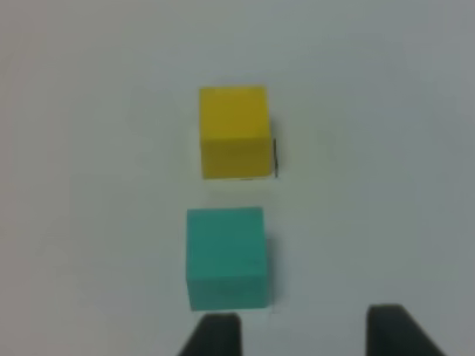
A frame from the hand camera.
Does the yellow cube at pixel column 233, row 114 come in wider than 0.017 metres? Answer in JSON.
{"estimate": true}
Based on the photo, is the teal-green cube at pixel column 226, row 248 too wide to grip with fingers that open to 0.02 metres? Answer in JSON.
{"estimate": true}
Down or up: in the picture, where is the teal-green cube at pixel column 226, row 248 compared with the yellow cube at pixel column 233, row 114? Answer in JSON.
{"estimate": "down"}
